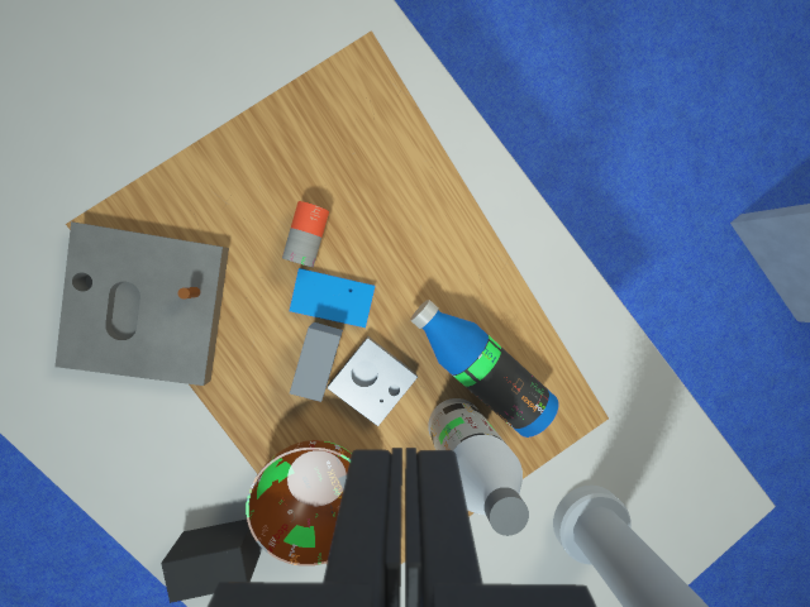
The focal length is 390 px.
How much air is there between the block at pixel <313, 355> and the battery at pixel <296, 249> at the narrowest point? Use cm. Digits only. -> 6.0
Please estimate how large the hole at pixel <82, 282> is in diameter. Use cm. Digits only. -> 1.9
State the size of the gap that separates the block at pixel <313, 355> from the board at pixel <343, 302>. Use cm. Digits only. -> 0.7
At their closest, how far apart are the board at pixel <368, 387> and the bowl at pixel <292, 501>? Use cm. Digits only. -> 3.8
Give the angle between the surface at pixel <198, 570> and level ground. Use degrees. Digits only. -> 0
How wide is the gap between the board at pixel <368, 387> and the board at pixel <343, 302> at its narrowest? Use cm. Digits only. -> 1.0
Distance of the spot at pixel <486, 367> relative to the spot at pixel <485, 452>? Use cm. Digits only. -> 9.1
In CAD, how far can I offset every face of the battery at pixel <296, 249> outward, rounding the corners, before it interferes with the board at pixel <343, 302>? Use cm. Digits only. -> 0.4
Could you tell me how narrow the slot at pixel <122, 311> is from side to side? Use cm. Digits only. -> 2.9
